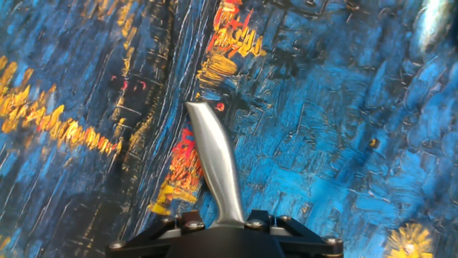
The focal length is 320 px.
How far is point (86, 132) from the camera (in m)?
0.305
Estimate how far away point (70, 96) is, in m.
0.306
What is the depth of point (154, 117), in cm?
30.7
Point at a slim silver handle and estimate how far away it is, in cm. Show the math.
Pixel: (215, 151)
Edges: (202, 167), (234, 160)
Size in pixels = sqrt((234 - 202)**2 + (167 - 160)**2) = 33 px
True size ~ 2.9 cm
Depth = focal length * true size / size in pixels = 320 * 2.9 / 33 = 28.1 cm
